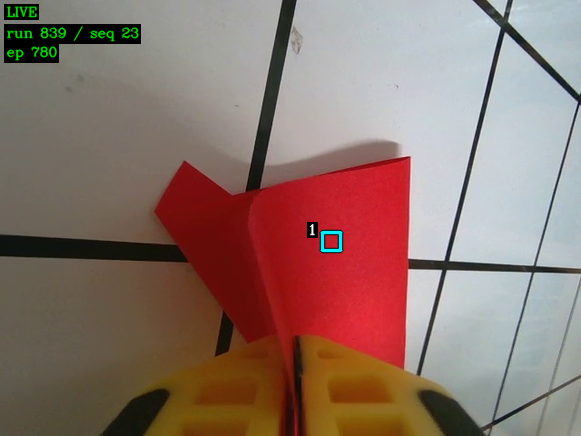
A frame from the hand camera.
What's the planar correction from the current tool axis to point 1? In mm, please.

right: 11mm, then up: 22mm

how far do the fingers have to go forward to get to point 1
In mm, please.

20mm

